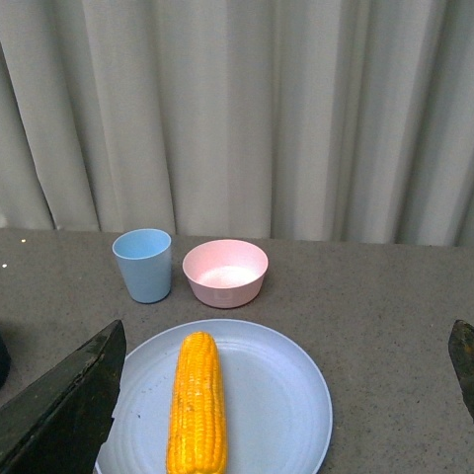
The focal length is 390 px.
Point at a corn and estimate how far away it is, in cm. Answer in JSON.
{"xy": [197, 434], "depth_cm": 32.1}
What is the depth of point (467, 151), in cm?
59.5
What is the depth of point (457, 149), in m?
0.597
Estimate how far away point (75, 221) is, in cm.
71.5
